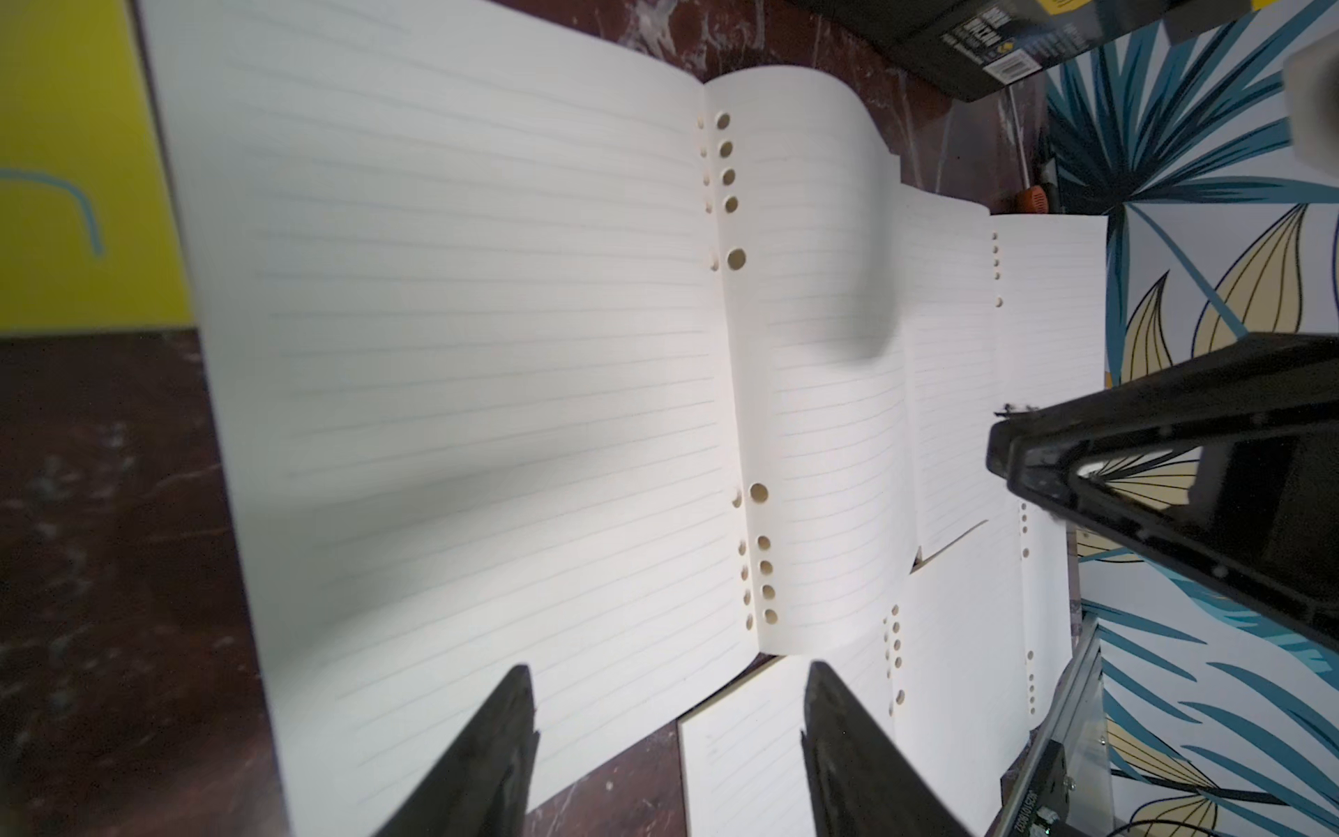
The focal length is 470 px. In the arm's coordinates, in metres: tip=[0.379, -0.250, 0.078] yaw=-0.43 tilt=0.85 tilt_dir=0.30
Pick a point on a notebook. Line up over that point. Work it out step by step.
Notebook: at (588, 300)
Going straight down, the gripper lands at: (545, 608)
Offset right in the picture ≈ 0.012 m
Offset up in the picture ≈ 0.087 m
Picture right, in the arm's axes = (cos(yaw), sin(yaw)) = (cos(-0.43), sin(-0.43)) = (0.909, -0.417)
Picture up, in the arm's axes = (-sin(yaw), cos(yaw)) = (0.417, 0.909)
Move = offset right × picture right + offset up × picture up = 0.012 × (0.909, -0.417) + 0.087 × (0.417, 0.909) = (0.047, 0.074) m
New position = tip + move = (0.379, -0.250) + (0.047, 0.074) = (0.426, -0.176) m
Distance to move = √(0.047² + 0.074²) = 0.088 m
Lined up already (within 0.02 m)? 0.088 ≥ 0.02, so no
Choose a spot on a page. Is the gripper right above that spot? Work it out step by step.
Page: at (802, 161)
Going straight down, the gripper lands at: (545, 608)
Offset right in the picture ≈ 0.090 m
Offset up in the picture ≈ 0.146 m
Picture right, in the arm's axes = (cos(yaw), sin(yaw)) = (cos(-0.43), sin(-0.43)) = (0.909, -0.417)
Picture up, in the arm's axes = (-sin(yaw), cos(yaw)) = (0.417, 0.909)
Move = offset right × picture right + offset up × picture up = 0.090 × (0.909, -0.417) + 0.146 × (0.417, 0.909) = (0.143, 0.095) m
New position = tip + move = (0.379, -0.250) + (0.143, 0.095) = (0.522, -0.155) m
Distance to move = √(0.143² + 0.095²) = 0.172 m
Lined up (within 0.02 m)? 0.172 ≥ 0.02, so no
